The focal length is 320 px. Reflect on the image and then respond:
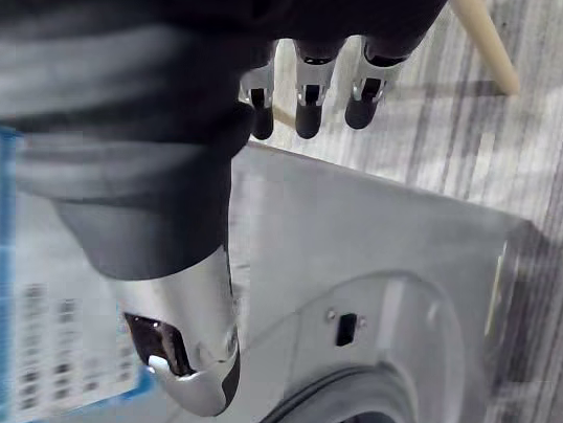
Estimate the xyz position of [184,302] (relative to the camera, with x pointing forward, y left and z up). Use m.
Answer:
(0.060, 0.019, -0.017)

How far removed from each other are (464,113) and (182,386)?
596 mm

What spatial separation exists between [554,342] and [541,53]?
0.411m

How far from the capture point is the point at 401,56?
10.3 centimetres

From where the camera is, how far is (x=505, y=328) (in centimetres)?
48.1

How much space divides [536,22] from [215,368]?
64.0 cm

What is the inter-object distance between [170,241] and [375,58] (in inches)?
3.87

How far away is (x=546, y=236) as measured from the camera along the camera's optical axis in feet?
1.484

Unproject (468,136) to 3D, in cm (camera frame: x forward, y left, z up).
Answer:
(52.3, -30.4, 12.2)

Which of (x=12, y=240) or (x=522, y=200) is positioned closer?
(x=12, y=240)

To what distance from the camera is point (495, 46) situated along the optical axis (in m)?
0.402

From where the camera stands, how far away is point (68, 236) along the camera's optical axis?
0.241 ft

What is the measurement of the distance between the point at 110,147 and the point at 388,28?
0.068m

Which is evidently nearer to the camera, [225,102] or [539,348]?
[225,102]

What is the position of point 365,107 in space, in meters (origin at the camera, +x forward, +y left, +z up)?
(0.158, -0.042, 0.052)

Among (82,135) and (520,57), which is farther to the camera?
(520,57)

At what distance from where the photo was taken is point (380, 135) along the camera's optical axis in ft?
2.080

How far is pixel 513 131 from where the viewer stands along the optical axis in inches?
18.96

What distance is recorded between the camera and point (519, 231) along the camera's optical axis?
0.473 m

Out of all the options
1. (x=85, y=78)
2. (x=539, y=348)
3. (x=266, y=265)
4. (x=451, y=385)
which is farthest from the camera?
(x=539, y=348)

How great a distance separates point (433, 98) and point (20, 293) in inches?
24.77

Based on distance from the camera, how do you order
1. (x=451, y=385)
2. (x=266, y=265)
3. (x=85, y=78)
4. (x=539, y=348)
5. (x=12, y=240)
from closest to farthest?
(x=85, y=78) → (x=12, y=240) → (x=266, y=265) → (x=451, y=385) → (x=539, y=348)

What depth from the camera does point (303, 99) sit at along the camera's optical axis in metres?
0.166
